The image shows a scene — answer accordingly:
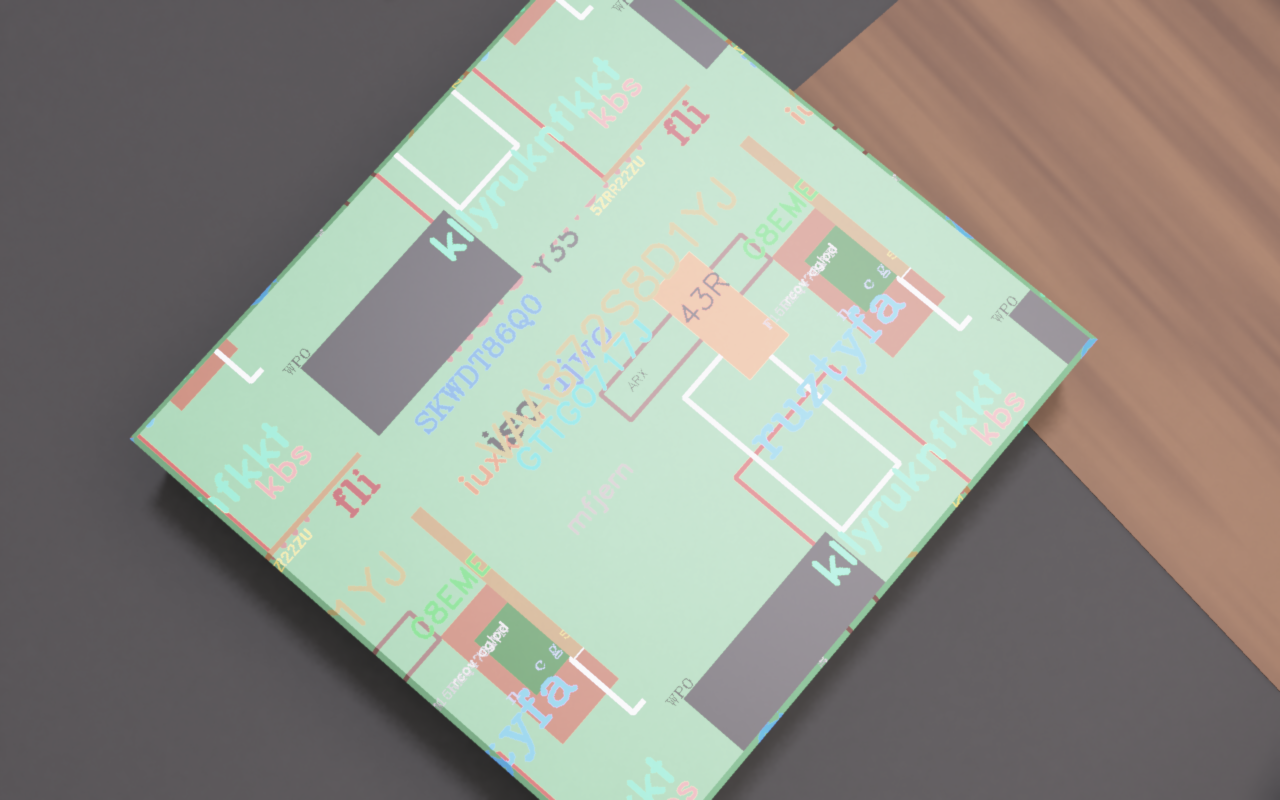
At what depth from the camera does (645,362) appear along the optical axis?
0.907ft

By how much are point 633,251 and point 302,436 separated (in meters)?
0.049

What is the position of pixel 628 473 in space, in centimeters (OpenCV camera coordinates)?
(-0.1, 0.9, 27.4)

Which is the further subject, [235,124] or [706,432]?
[235,124]

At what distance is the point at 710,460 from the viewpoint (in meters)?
0.274

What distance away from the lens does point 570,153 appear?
0.282 meters

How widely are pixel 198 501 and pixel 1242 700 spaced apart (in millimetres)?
147

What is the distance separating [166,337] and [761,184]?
88mm

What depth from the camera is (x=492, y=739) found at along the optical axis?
26.8 cm

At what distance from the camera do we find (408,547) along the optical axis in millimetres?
272

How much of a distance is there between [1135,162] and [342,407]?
0.392ft

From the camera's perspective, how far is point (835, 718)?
29.3 centimetres

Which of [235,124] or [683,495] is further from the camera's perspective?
[235,124]

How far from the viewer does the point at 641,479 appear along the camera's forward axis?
0.274m

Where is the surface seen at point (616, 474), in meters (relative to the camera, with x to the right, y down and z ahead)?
(-0.003, 0.010, 0.274)

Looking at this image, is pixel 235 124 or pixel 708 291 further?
pixel 235 124

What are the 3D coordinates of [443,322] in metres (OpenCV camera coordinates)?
(-0.026, -0.010, 0.278)

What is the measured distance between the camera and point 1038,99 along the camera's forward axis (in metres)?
0.308

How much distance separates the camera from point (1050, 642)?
29.5 centimetres

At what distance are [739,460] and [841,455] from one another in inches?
0.52

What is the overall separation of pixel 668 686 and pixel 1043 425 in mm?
69
